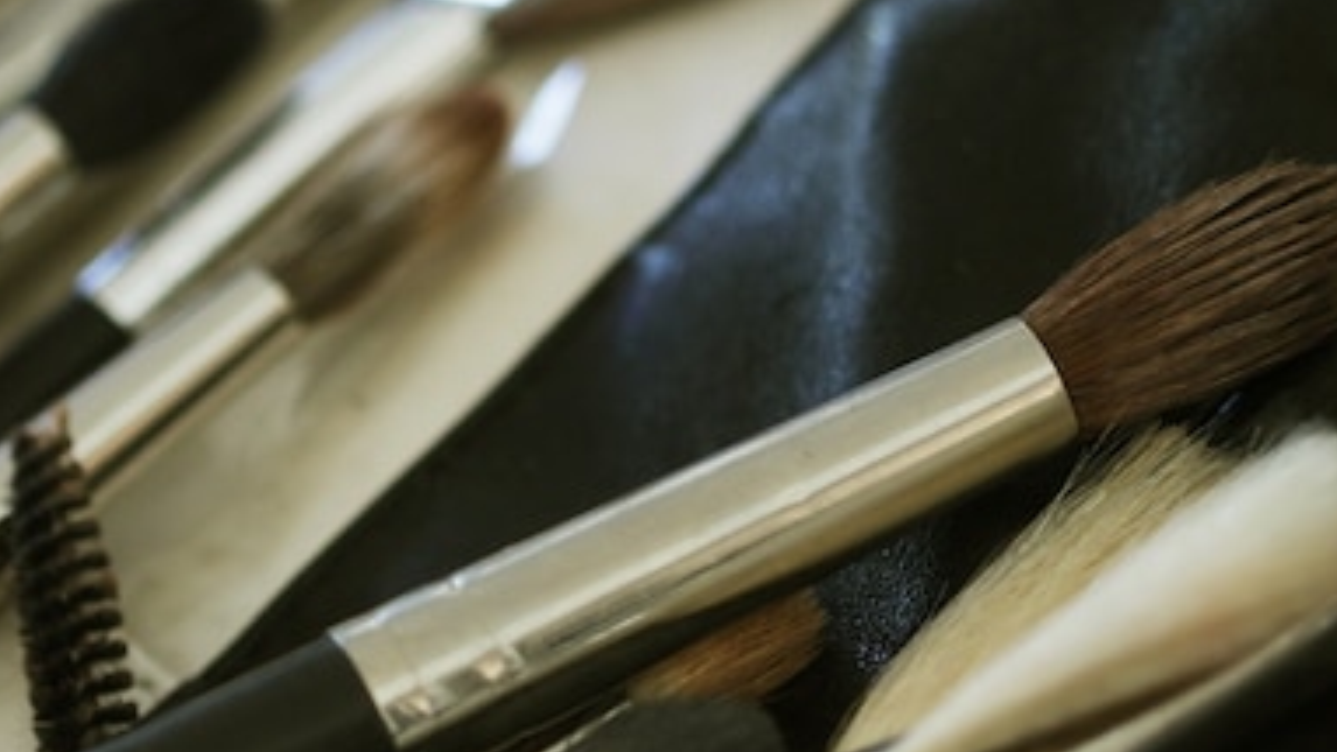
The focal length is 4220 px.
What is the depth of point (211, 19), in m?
0.280
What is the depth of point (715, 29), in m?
0.276
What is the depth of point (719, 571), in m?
0.230
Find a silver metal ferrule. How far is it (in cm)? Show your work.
Pixel: (705, 540)
Edges: (376, 694), (1055, 372)
Span in the image = √((1055 − 376)² + (694 − 372)²) = 751 px
Real span ≈ 4.1 cm
Distance = focal length × real span / span in the image = 4220 × 4.1 / 751 = 23.0 cm
